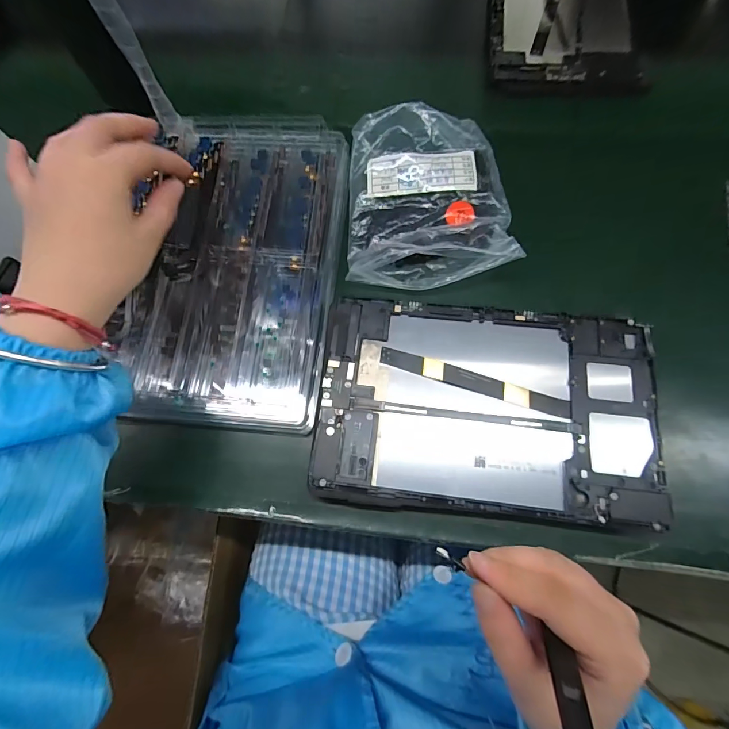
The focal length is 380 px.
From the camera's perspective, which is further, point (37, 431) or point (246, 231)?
point (246, 231)

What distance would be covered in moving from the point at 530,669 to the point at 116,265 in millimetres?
293

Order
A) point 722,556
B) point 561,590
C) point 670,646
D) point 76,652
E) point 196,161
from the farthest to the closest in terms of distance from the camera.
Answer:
point 670,646
point 196,161
point 722,556
point 76,652
point 561,590

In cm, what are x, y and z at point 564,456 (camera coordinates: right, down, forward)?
(13.9, 6.4, 26.7)

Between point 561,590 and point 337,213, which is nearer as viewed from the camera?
point 561,590

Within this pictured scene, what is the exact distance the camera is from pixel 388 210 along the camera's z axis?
34.8 centimetres

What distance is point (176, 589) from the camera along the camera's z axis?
79.4 centimetres

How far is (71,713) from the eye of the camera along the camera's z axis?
19.5 centimetres

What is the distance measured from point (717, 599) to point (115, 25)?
1.364 m

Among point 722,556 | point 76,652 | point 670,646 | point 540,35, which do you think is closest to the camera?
point 76,652

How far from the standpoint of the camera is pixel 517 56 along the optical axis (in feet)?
1.318

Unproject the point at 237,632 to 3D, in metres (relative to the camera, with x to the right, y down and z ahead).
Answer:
(-0.143, 0.303, 0.434)

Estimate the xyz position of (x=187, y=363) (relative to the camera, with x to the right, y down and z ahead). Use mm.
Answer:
(-134, -1, 291)

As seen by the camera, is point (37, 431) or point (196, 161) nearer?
point (37, 431)

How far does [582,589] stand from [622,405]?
0.148m

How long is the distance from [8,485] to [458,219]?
14.00 inches

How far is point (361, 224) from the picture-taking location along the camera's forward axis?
1.148 feet

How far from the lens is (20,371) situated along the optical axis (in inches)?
7.51

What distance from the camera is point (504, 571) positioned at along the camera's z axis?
177 mm

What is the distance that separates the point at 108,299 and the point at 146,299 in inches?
3.61

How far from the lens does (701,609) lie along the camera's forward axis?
87.8 centimetres

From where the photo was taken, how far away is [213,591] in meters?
0.447

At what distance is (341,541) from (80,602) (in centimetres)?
28.3
